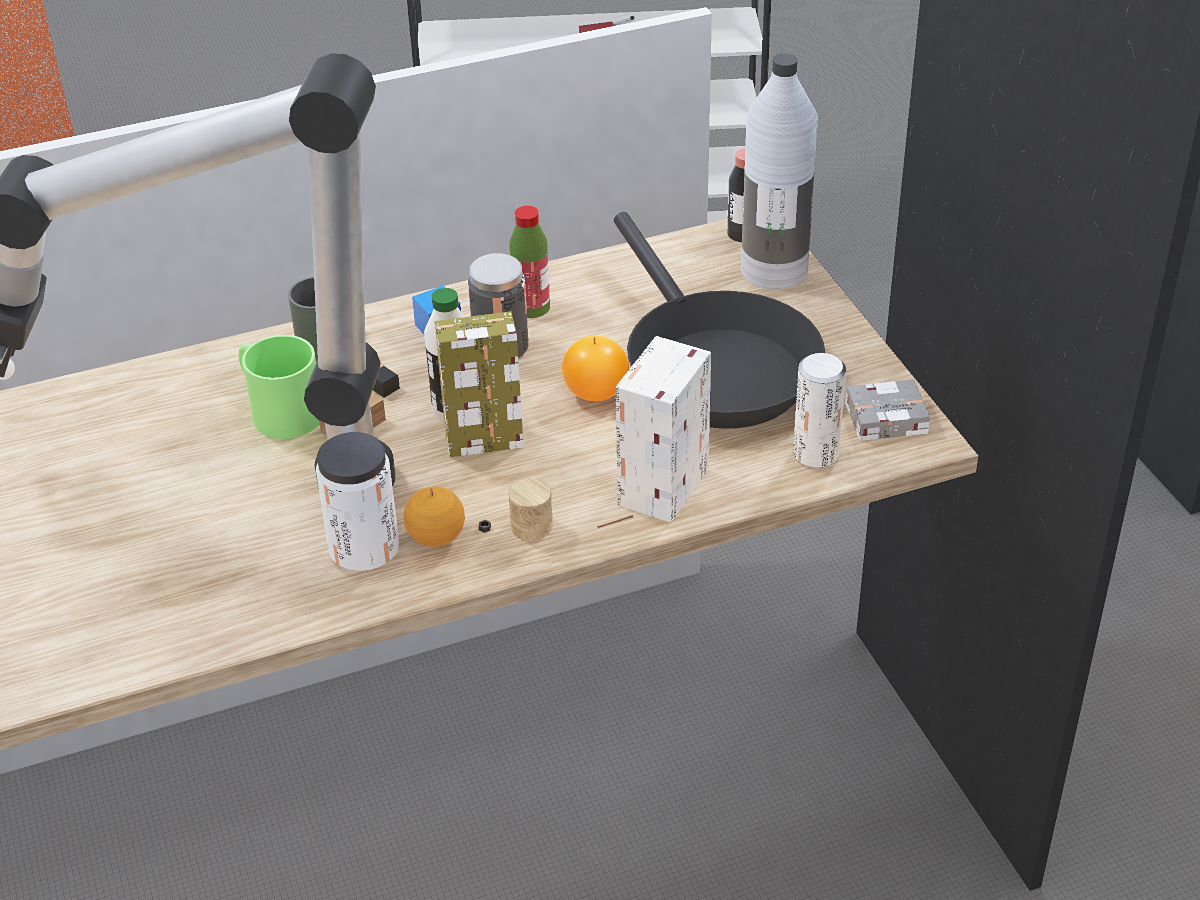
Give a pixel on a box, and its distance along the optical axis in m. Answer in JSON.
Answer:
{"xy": [480, 383], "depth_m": 2.130}

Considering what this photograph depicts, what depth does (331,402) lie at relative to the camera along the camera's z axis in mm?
2040

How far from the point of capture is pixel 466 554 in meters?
2.070

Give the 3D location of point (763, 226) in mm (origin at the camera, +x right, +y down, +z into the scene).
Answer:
(208, -284, 2374)

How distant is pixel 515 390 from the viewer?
2.146 metres

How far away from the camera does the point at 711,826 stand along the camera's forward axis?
294.4cm

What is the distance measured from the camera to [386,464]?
199.6 cm

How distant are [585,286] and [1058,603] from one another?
0.767 metres

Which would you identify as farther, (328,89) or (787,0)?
(787,0)

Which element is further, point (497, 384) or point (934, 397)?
point (934, 397)

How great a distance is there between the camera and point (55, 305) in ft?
8.369

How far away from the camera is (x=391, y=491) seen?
2.016m

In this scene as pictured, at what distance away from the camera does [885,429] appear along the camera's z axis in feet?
7.199

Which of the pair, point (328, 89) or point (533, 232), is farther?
point (533, 232)

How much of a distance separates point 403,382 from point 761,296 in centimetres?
46.0

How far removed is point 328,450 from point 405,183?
747mm

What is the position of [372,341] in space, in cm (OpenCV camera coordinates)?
(-28.8, -13.7, 236.5)

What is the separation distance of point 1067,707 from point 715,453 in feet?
2.380
